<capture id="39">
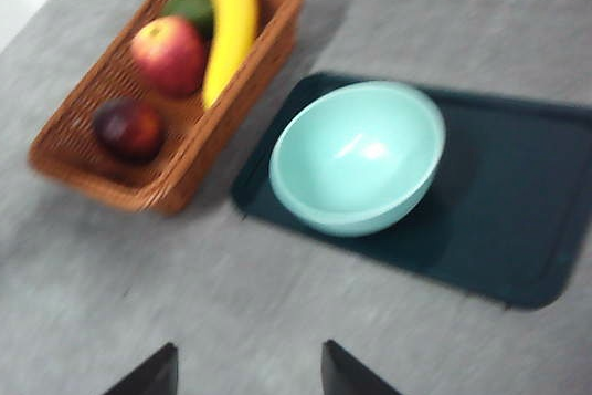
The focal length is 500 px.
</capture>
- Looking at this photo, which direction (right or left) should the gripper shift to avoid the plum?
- Right
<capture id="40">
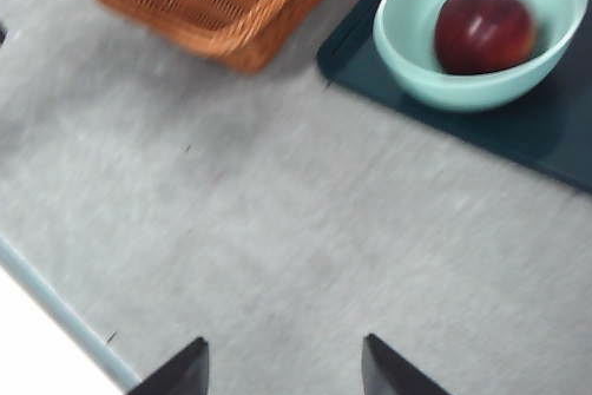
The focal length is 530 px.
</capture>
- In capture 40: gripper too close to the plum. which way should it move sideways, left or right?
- Left
